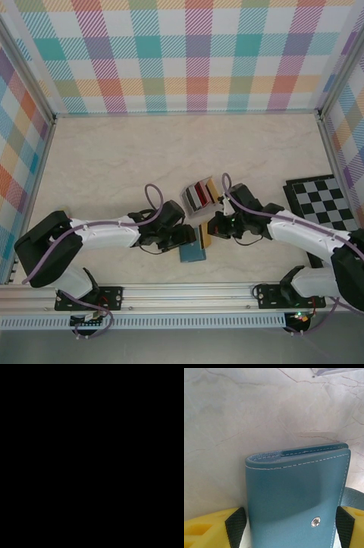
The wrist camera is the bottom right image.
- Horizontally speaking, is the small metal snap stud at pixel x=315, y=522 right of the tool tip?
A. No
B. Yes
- B
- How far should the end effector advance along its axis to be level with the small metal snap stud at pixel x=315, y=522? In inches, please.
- 0.3 in
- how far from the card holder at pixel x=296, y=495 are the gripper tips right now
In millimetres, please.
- 13 mm
